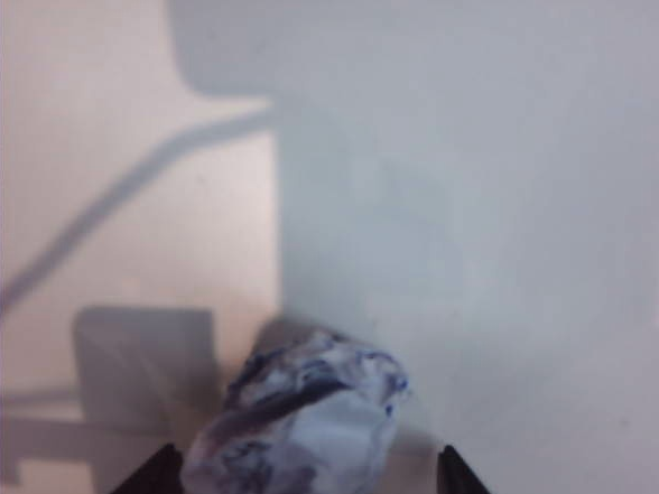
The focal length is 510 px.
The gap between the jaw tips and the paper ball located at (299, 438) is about 1.4 centimetres.
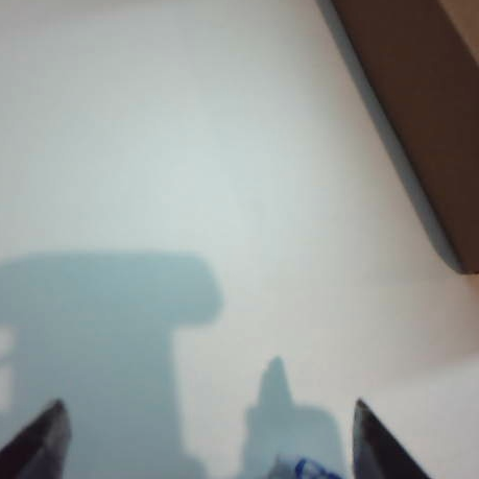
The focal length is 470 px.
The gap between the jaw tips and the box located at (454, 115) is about 12.6 centimetres.
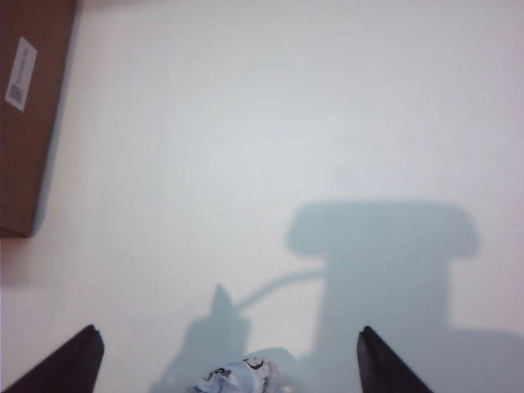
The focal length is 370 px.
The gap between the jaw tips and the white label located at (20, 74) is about 20.7 centimetres.
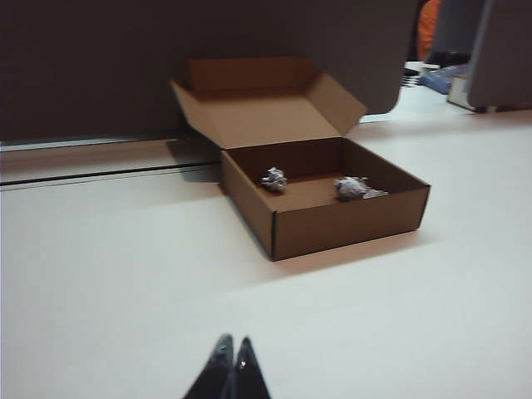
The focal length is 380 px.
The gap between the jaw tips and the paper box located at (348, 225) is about 34.7 centimetres.
